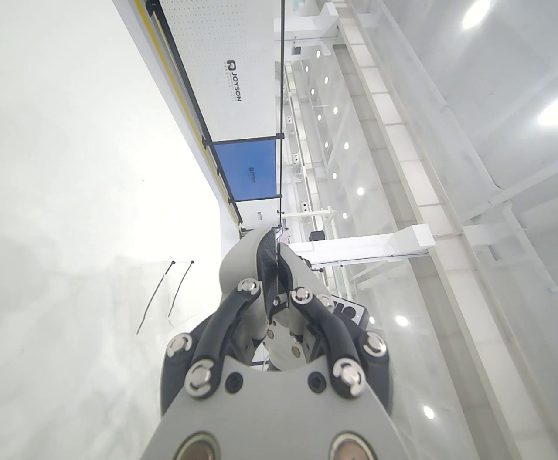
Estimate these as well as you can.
The spot at (187, 212) is at a depth of 0.47 meters.
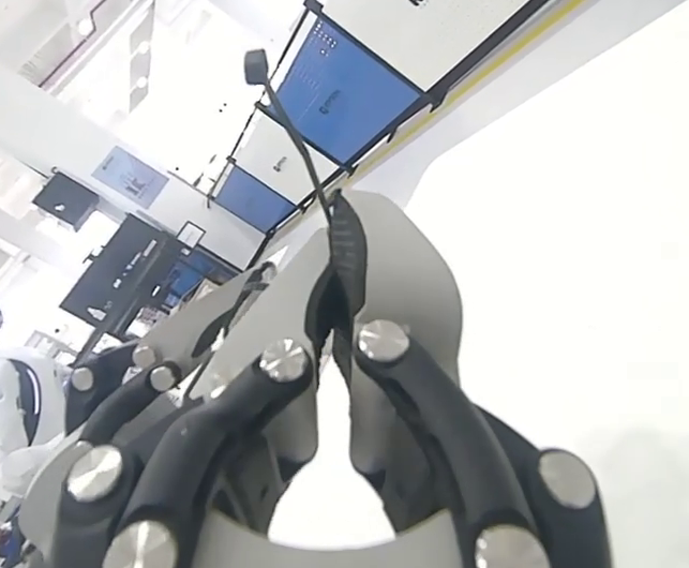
The spot at (323, 496) is at a depth of 0.47 meters.
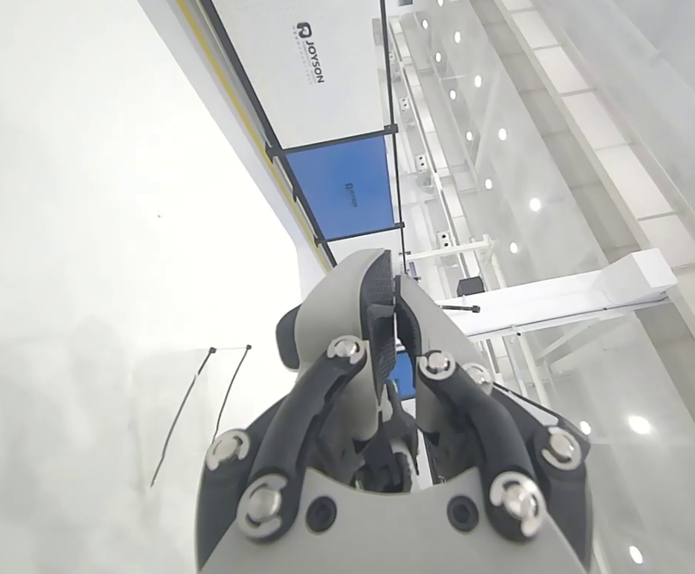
The spot at (559, 257) is at a depth of 3.83 meters.
